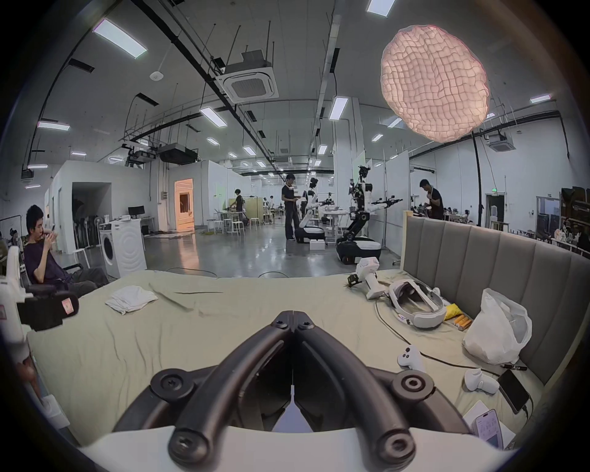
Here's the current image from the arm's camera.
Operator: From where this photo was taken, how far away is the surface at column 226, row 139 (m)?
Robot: Approx. 6.54 m
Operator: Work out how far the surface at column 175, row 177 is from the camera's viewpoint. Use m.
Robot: Approx. 6.21 m
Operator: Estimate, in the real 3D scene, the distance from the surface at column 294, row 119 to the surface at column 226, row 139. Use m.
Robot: Approx. 3.10 m
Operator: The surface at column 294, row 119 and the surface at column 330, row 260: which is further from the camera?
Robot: The surface at column 294, row 119
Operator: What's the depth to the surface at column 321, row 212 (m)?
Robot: Approx. 3.90 m
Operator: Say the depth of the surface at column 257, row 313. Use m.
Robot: Approx. 0.64 m
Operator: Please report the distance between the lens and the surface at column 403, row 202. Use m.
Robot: Approx. 2.44 m
